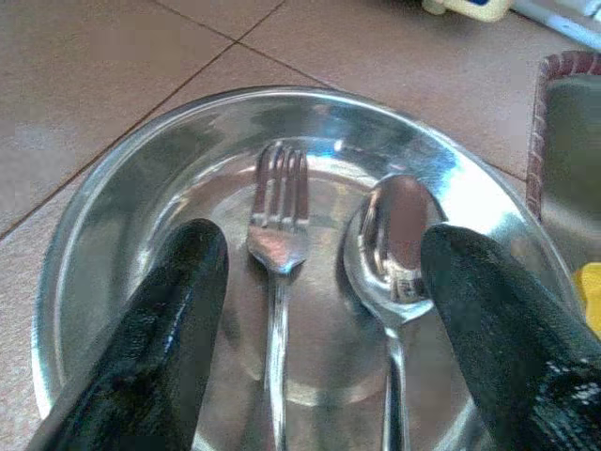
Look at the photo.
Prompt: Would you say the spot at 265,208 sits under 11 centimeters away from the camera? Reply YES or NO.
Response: NO.

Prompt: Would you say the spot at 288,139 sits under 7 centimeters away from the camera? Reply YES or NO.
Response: NO.

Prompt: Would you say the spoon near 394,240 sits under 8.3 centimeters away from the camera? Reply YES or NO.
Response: NO.

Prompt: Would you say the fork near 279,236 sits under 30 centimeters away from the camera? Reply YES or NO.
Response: YES.

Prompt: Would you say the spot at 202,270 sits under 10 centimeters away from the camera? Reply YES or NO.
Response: YES.

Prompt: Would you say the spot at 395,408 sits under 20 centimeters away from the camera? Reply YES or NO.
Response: YES.

